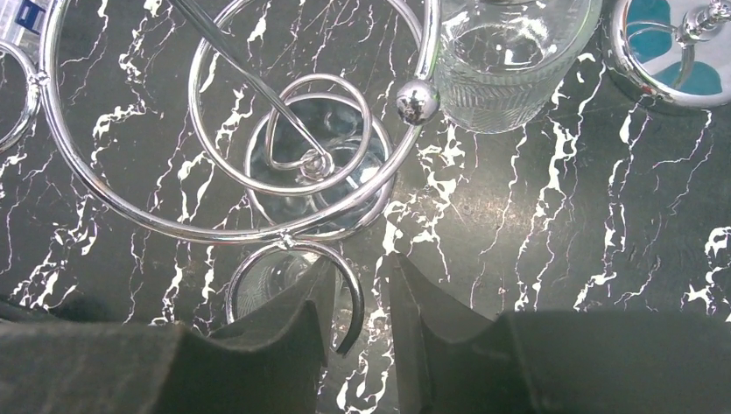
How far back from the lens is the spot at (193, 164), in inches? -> Looks like 15.2 in.
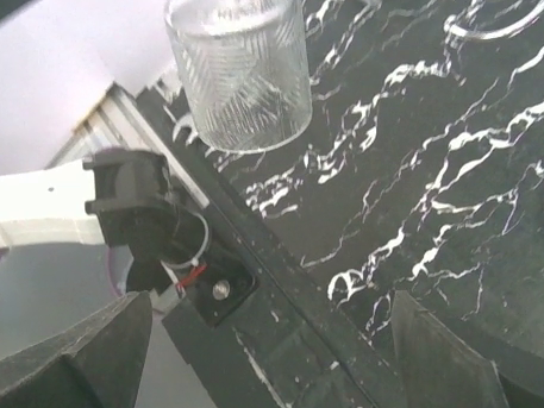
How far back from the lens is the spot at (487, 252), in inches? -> Looks like 16.5 in.
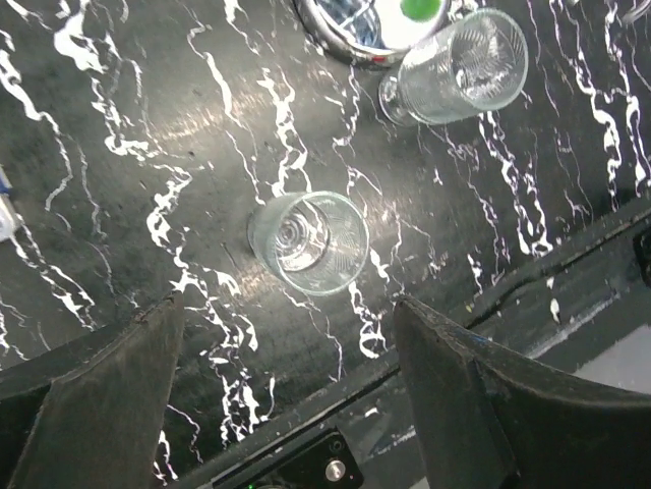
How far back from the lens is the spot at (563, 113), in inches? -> Looks like 19.1 in.
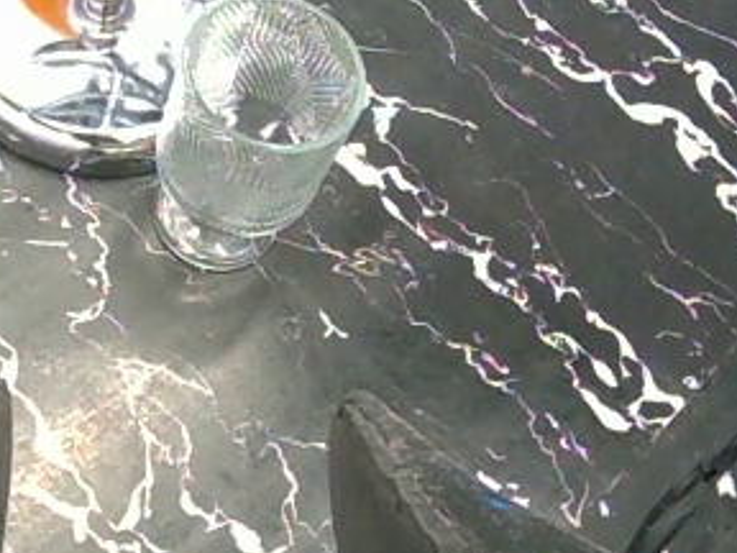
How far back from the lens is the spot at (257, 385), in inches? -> Looks like 18.3 in.
